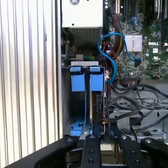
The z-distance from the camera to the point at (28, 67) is 38.5 centimetres.
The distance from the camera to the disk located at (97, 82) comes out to 22.3 centimetres.
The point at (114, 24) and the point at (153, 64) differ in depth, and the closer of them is the point at (114, 24).
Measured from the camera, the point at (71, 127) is 25.1 centimetres away.
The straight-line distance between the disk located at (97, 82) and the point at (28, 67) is 23.9 centimetres.
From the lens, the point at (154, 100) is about 36.2 centimetres away.
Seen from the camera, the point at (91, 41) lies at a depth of 29.2 centimetres.
